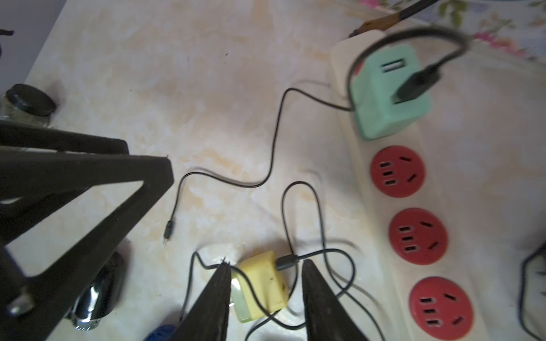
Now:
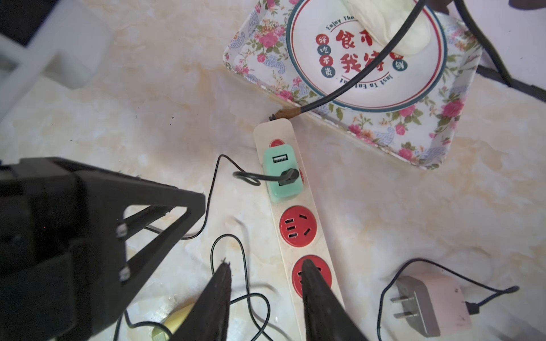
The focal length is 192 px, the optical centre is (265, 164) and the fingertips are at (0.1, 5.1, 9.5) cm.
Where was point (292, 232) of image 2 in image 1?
[389, 178]
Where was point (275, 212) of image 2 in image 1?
[365, 153]
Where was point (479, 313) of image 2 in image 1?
out of view
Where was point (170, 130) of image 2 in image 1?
[225, 68]
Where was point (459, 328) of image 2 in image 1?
out of view
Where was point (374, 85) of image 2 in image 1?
out of view
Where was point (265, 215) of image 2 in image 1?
[343, 162]
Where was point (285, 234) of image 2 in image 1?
[379, 181]
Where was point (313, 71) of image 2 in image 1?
out of view
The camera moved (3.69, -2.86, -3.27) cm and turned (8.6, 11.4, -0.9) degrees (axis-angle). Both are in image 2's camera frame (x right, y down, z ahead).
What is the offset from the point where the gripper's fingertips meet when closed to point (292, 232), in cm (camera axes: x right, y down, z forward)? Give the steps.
In image 1: (389, 178)
Lens distortion: small
Corrected for the turn = (389, 178) rotated by (-8.6, -11.4, 0.9) degrees = (342, 206)
Shift in x = 342 − 292 = 50 px
Pixels from centre = 342 − 265 = 77 px
Depth = (focal length × move right − pixels from centre × move ahead) ÷ shift = (192 × 3.69 − 77 × (-3.27)) ÷ 50 = (708.48 − (-251.79)) ÷ 50 = 960.27 ÷ 50 = 19.2 cm
Right of the camera ≈ 2.6 cm
Down from the camera ≈ 6.4 cm
From the fingertips = (right, down, depth) − fingertips = (2.6, 6.4, 19.2) − (0.1, 5.1, 9.5) = (2.5, 1.3, 9.7) cm
Between the fingers? no
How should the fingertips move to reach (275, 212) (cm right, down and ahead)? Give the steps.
In image 1: (365, 153)
Lens distortion: small
Corrected for the turn = (365, 153) rotated by (-8.6, -11.4, 0.9) degrees = (321, 183)
Shift in x = 321 − 275 = 46 px
Pixels from centre = 321 − 265 = 56 px
Depth = (focal length × move right − pixels from centre × move ahead) ÷ shift = (192 × 3.69 − 56 × (-3.27)) ÷ 46 = (708.48 − (-183.12)) ÷ 46 = 891.6 ÷ 46 = 19.4 cm
Right of the camera ≈ 1.0 cm
Down from the camera ≈ 4.5 cm
From the fingertips = (right, down, depth) − fingertips = (1.0, 4.5, 19.4) − (0.1, 5.1, 9.5) = (0.9, -0.6, 9.9) cm
Between the fingers? no
